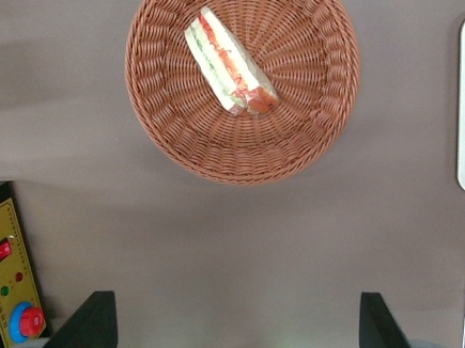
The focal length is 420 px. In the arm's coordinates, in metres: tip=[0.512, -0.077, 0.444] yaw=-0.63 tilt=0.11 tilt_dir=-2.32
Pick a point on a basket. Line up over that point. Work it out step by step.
Basket: pixel (277, 5)
Going straight down, the gripper lands at: (265, 120)
Offset right in the picture ≈ 0.018 m
Offset up in the picture ≈ 0.149 m
Picture right, in the arm's axes = (cos(yaw), sin(yaw)) = (cos(-0.63), sin(-0.63)) = (0.808, -0.589)
Picture up, in the arm's axes = (-sin(yaw), cos(yaw)) = (0.589, 0.808)
Move = offset right × picture right + offset up × picture up = 0.018 × (0.808, -0.589) + 0.149 × (0.589, 0.808) = (0.102, 0.110) m
Goal = tip + move = (0.512, -0.077) + (0.102, 0.110) = (0.614, 0.033) m
Distance to move = √(0.102² + 0.110²) = 0.150 m
Lined up to begin with (within 0.02 m)? 0.150 ≥ 0.02, so no
